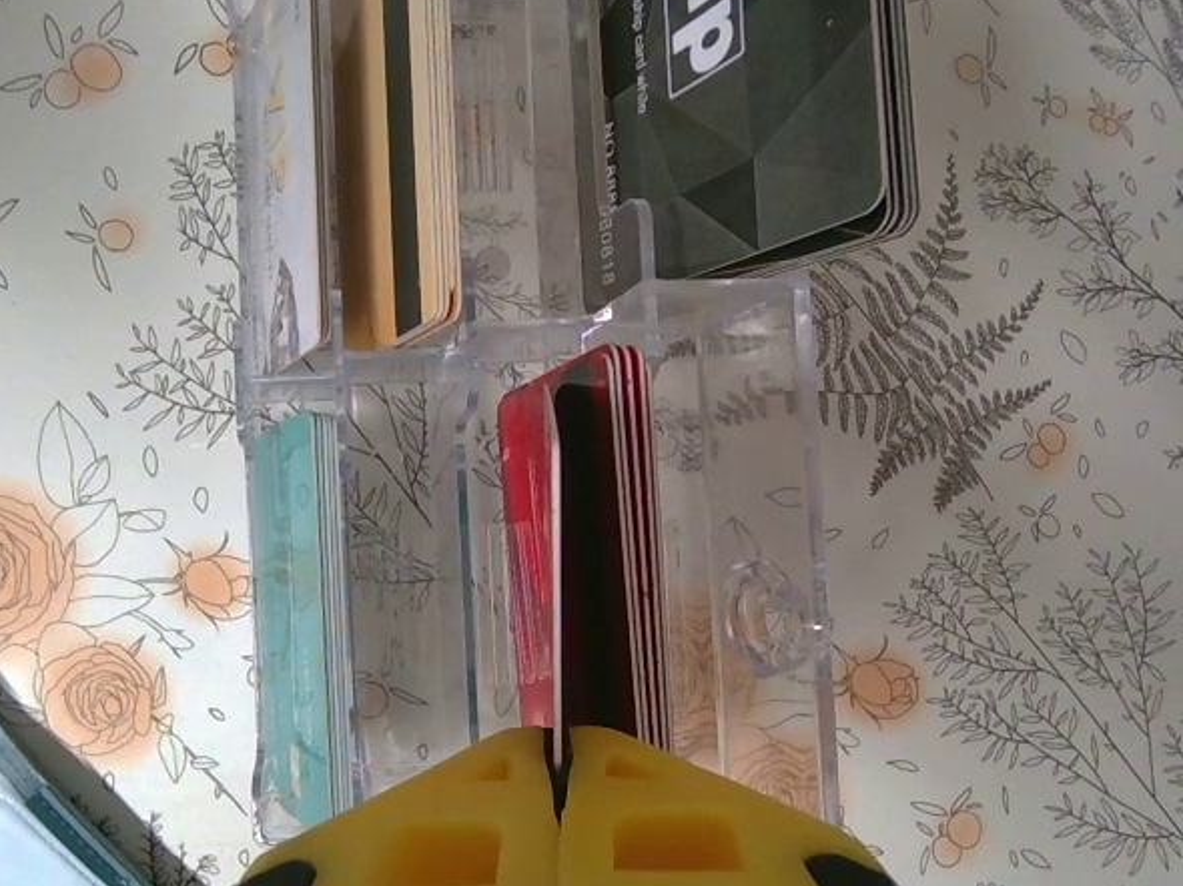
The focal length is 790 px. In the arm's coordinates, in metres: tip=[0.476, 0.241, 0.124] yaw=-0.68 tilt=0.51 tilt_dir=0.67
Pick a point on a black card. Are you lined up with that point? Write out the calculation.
Black card: at (752, 111)
Going straight down, the gripper lands at: (503, 638)
Gap right in the picture ≈ 0.029 m
Gap up in the picture ≈ 0.084 m
Picture right, in the arm's axes = (cos(yaw), sin(yaw)) = (cos(-0.68), sin(-0.68)) = (0.778, -0.629)
Picture up, in the arm's axes = (-sin(yaw), cos(yaw)) = (0.629, 0.778)
Move = gap right × picture right + gap up × picture up = 0.029 × (0.778, -0.629) + 0.084 × (0.629, 0.778) = (0.075, 0.047) m
Target = tip + move = (0.476, 0.241) + (0.075, 0.047) = (0.551, 0.288) m
Length of the move = √(0.075² + 0.047²) = 0.089 m
Lined up (within 0.02 m)? 0.089 ≥ 0.02, so no
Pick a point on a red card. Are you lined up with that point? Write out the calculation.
Red card: at (532, 572)
Going straight down, the gripper lands at: (503, 638)
Gap right in the picture ≈ -0.002 m
Gap up in the picture ≈ 0.024 m
Picture right, in the arm's axes = (cos(yaw), sin(yaw)) = (cos(-0.68), sin(-0.68)) = (0.778, -0.629)
Picture up, in the arm's axes = (-sin(yaw), cos(yaw)) = (0.629, 0.778)
Move = gap right × picture right + gap up × picture up = -0.002 × (0.778, -0.629) + 0.024 × (0.629, 0.778) = (0.014, 0.020) m
Target = tip + move = (0.476, 0.241) + (0.014, 0.020) = (0.490, 0.261) m
Length of the move = √(0.014² + 0.020²) = 0.024 m
Lined up (within 0.02 m)? 0.024 ≥ 0.02, so no
